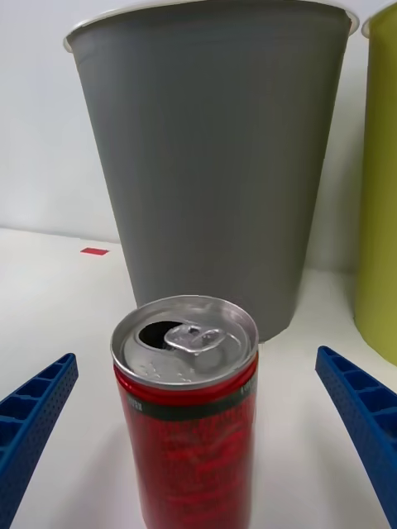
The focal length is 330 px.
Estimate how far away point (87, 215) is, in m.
0.54
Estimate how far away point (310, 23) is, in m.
0.17
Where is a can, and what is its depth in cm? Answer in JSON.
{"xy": [188, 386], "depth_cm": 9.4}
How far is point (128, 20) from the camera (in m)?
0.16
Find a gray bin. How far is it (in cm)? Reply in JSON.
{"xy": [208, 147], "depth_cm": 18.8}
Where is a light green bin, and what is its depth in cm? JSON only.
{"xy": [376, 283], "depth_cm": 24.2}
